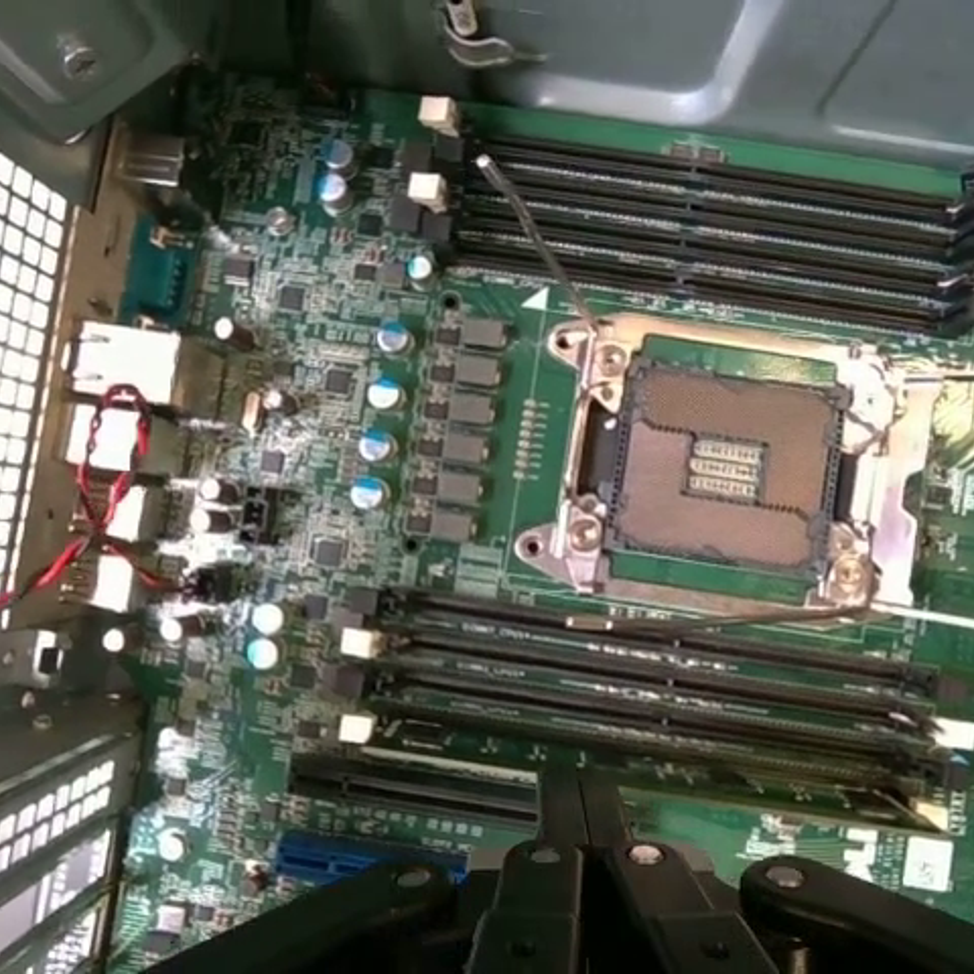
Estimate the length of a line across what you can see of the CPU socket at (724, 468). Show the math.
Real size ≈ 8.6 cm
Edge pixels: (567, 450), (902, 490)
Apparent size = sqrt((902 - 567)^2 + (490 - 450)^2) = 337 px
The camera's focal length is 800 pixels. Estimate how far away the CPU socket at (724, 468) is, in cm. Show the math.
Depth = focal length * real size / apparent size = 800 * 8.6 / 337 = 20.4 cm
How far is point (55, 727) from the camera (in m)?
0.189
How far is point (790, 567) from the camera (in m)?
0.210
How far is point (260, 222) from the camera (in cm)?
22.0
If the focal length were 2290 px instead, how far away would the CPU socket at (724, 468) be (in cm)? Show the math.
Depth = focal length * real size / apparent size = 2290 * 8.6 / 337 = 58.4 cm
